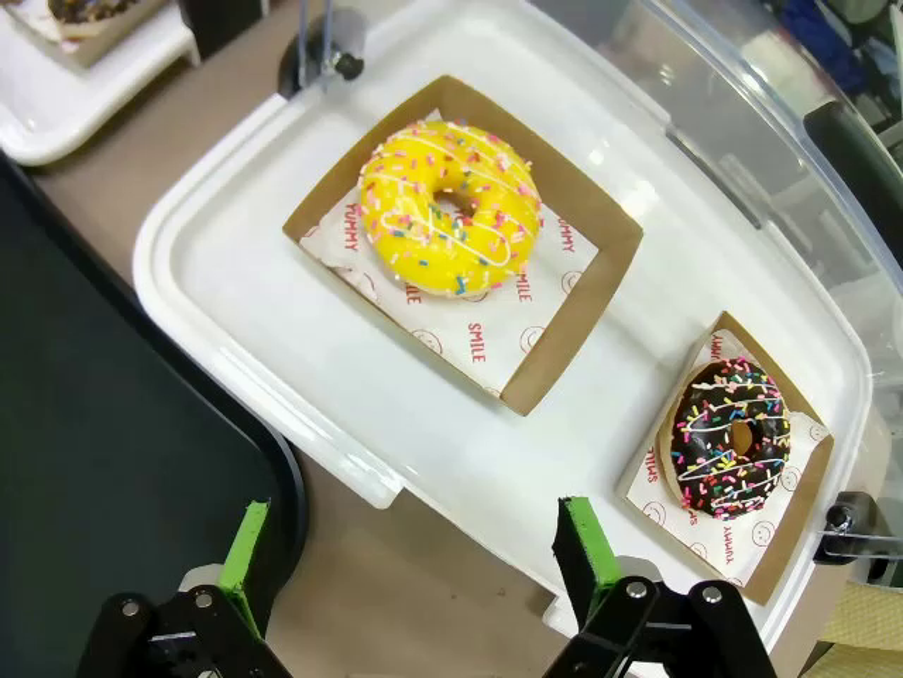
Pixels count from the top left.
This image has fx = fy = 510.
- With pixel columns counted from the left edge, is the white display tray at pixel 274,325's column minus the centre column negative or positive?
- negative
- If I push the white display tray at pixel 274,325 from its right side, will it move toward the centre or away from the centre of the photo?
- away from the centre
